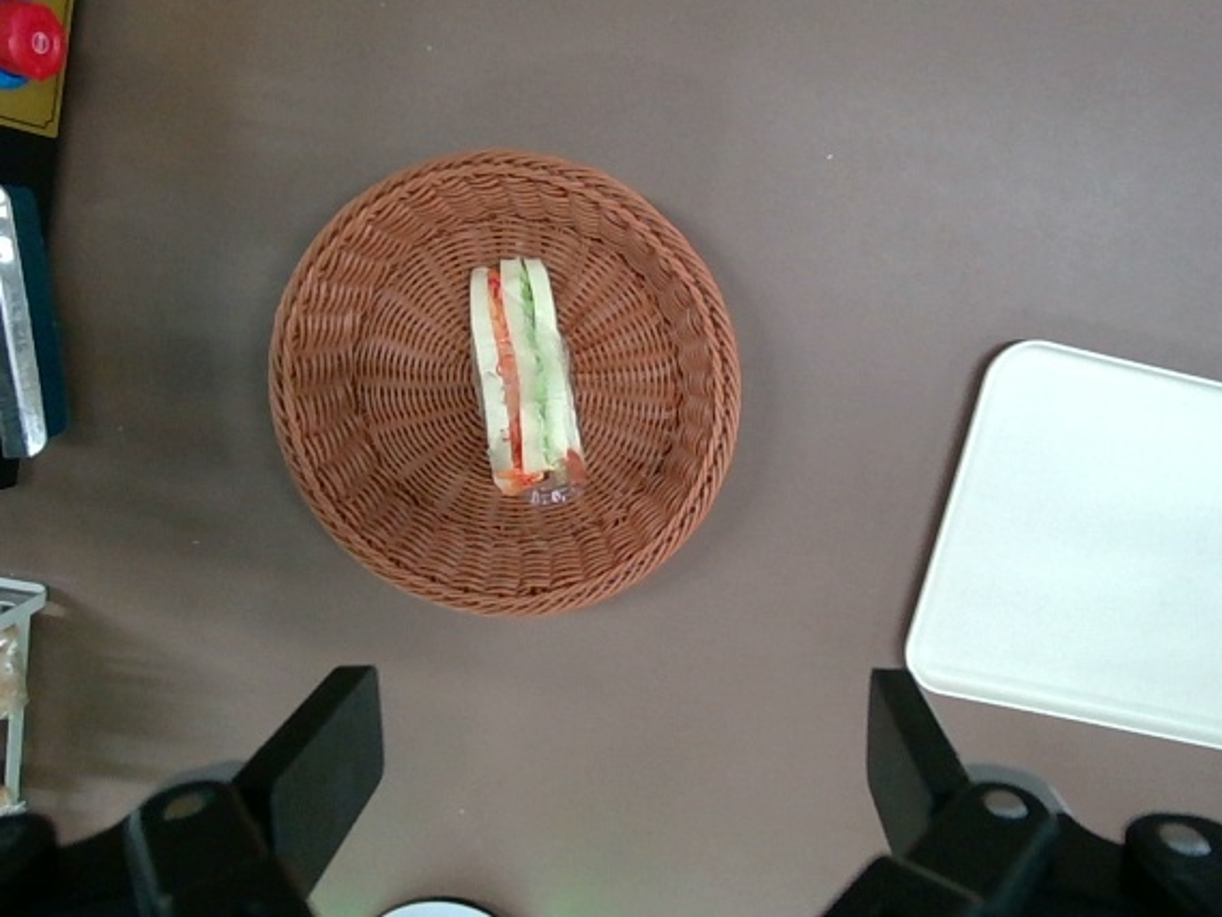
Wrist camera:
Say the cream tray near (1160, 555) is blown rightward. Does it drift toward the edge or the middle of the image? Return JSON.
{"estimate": "the edge"}

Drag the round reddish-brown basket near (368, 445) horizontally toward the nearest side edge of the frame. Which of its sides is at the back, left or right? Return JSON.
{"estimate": "right"}

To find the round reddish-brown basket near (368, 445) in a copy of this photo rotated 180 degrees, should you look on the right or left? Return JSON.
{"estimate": "right"}

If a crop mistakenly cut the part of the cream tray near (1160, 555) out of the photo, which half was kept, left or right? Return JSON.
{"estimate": "left"}

